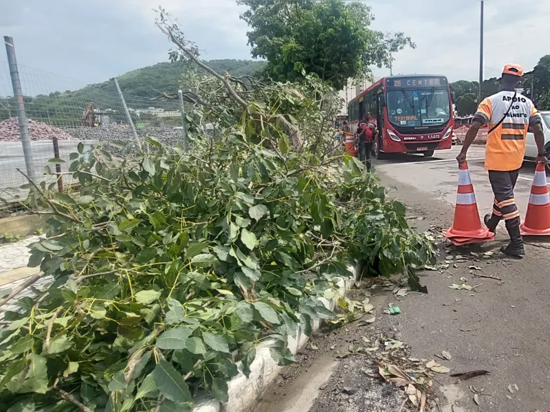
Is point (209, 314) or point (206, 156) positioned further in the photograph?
point (206, 156)

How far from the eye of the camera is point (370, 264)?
379 centimetres

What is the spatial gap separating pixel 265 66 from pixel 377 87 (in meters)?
9.36

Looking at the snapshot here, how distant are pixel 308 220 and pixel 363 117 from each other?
54.6ft

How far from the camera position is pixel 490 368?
229 centimetres

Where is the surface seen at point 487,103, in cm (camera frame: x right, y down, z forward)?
(207, -100, 410)

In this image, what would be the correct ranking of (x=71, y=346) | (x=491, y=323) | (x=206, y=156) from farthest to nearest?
(x=206, y=156) > (x=491, y=323) > (x=71, y=346)

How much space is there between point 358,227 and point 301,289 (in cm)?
118

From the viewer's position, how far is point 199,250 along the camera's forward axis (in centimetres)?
231

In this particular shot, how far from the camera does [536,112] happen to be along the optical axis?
4.24 m

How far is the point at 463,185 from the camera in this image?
4.38 m

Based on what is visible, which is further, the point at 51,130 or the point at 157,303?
the point at 51,130

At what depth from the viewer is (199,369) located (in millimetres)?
1939

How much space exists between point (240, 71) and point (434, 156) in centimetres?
1248

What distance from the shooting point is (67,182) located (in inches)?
148

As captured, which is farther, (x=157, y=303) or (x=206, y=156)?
(x=206, y=156)

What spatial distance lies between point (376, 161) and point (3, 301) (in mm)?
15343

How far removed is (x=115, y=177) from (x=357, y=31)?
17.7 m

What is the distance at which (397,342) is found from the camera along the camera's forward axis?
2.65 m

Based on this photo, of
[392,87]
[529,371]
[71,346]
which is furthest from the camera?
[392,87]

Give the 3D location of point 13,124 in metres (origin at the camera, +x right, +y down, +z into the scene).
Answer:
(-2.93, -0.93, 5.55)

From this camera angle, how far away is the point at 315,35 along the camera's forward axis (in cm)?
1900

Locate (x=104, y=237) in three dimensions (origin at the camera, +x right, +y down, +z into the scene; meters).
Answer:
(-0.97, 0.18, 2.75)
